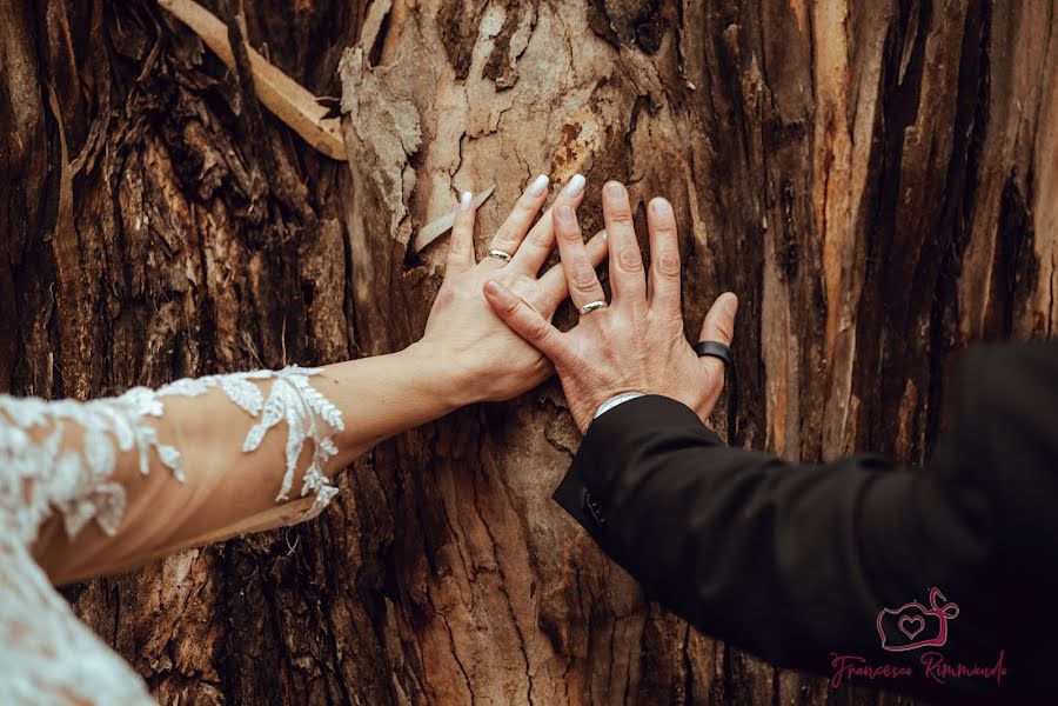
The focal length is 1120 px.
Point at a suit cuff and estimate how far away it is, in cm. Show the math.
Location: (617, 455)
Endpoints: (566, 511), (671, 399)
Size in the image = sqrt((671 - 566)^2 + (511 - 399)^2) = 154 px
Physical size ≈ 11.5 cm
Depth = focal length * physical size / size in the image = 1120 * 11.5 / 154 = 83.6 cm
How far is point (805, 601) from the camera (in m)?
0.701
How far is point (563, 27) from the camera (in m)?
0.925
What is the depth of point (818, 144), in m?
0.958
